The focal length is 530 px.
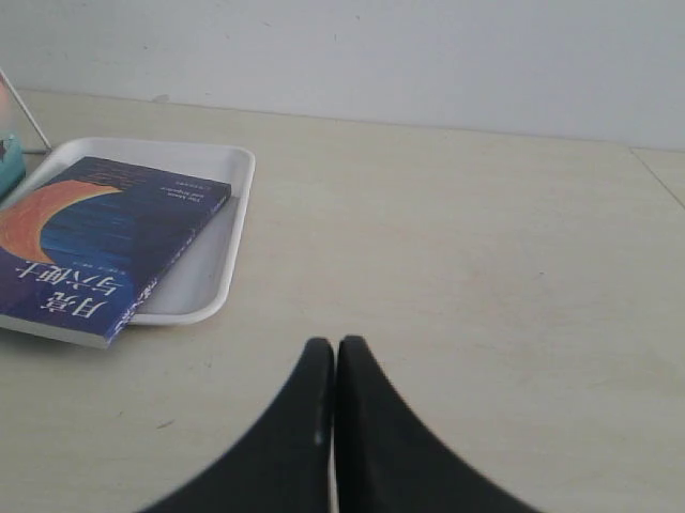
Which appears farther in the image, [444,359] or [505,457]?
[444,359]

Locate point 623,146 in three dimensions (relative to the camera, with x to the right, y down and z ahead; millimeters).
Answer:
(359, -112, 677)

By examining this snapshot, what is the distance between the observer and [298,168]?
56.0 centimetres

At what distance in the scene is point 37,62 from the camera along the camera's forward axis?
650mm

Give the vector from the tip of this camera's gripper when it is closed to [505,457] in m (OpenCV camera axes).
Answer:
(0.094, 0.094, 0.180)

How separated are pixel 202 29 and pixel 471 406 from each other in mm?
507

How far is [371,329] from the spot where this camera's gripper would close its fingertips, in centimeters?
25.8

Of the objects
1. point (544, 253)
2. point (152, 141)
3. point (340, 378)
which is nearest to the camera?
point (340, 378)

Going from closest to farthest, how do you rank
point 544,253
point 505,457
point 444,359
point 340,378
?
point 340,378, point 505,457, point 444,359, point 544,253

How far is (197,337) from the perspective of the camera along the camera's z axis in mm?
356

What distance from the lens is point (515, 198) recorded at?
1.792 feet

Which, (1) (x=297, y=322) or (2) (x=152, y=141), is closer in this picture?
(1) (x=297, y=322)

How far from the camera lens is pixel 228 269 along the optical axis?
0.406 m

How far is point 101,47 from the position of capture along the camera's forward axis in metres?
0.634

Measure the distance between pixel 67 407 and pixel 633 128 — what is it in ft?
2.194

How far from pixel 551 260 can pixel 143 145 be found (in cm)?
42.0

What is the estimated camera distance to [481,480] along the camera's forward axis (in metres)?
0.067

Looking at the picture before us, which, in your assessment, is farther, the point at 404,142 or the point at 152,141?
the point at 404,142

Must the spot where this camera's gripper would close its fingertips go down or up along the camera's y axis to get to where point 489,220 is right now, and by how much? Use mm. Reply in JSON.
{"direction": "up", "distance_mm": 45}

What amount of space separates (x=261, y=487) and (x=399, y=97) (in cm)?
62.6

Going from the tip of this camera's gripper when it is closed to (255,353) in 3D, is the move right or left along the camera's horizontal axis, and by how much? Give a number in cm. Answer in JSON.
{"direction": "left", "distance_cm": 5.6}

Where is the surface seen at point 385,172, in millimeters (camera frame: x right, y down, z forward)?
(48, -67, 569)

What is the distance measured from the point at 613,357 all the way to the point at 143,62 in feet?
1.923

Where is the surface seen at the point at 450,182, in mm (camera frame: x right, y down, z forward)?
(116, -56, 563)

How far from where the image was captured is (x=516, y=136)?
2.223 ft

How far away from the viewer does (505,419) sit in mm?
322

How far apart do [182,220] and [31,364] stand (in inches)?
6.07
